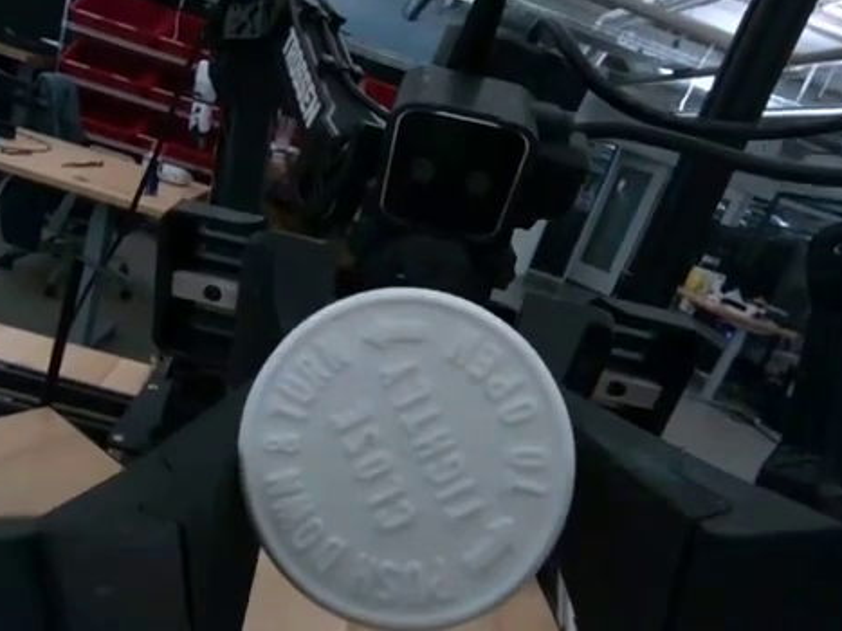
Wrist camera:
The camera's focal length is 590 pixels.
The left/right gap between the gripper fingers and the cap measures 0.4cm left.
